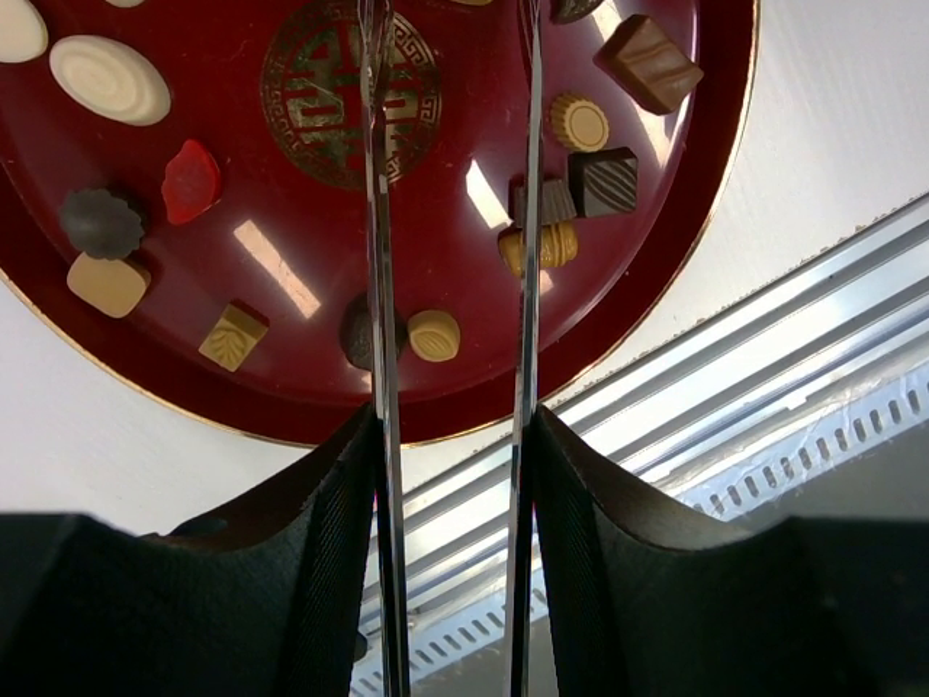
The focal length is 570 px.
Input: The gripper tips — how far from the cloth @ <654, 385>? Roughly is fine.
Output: I don't see any cloth in this image.
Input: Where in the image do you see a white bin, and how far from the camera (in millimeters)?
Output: I don't see any white bin in this image.
